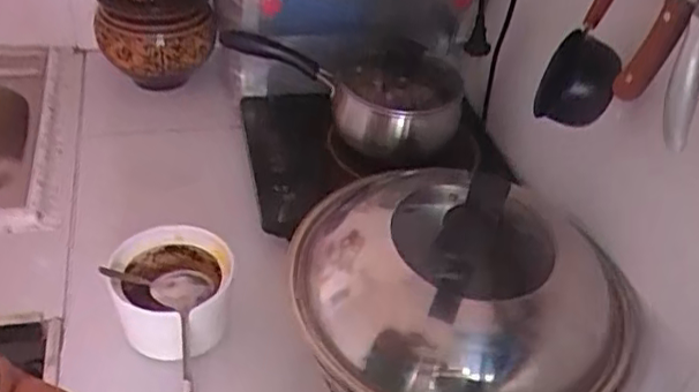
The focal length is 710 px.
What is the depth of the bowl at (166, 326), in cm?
75.8
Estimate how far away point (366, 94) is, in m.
0.960
